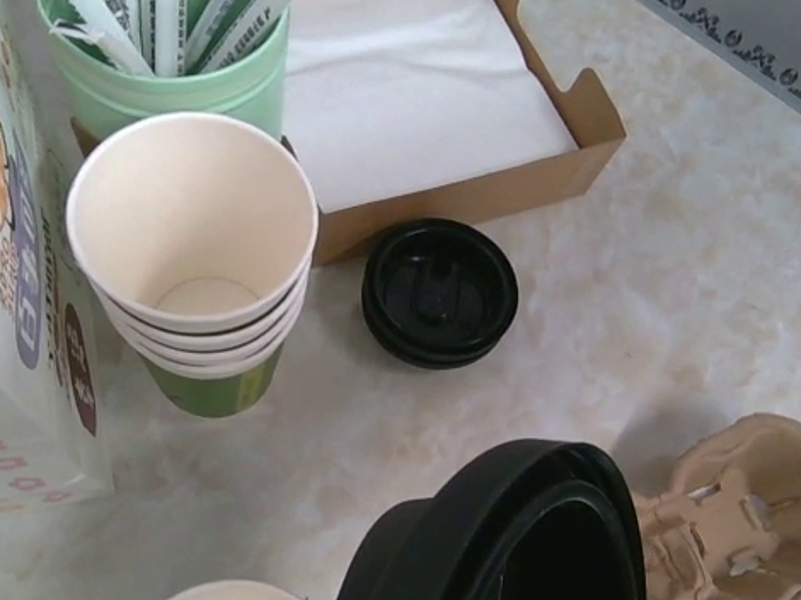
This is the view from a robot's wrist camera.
Q1. Suppose you skip the cup at (111, 98) except when it is nearer the camera than the black lid at (440, 283). Do you skip the cup at (111, 98)?
A1. no

Q2. In 'the black lid at (440, 283) is ___ the camera than the cup at (111, 98)', which phrase, closer to or farther from, would make the sentence wrong?
A2. closer to

Q3. Putting the black lid at (440, 283) into the spot the cup at (111, 98) currently occupies means moving it which way in the image, right or left?
A3. left

Q4. After rotating the image a quarter turn to the right, would the cup at (111, 98) sit above or below the black lid at (440, 283)?
A4. above

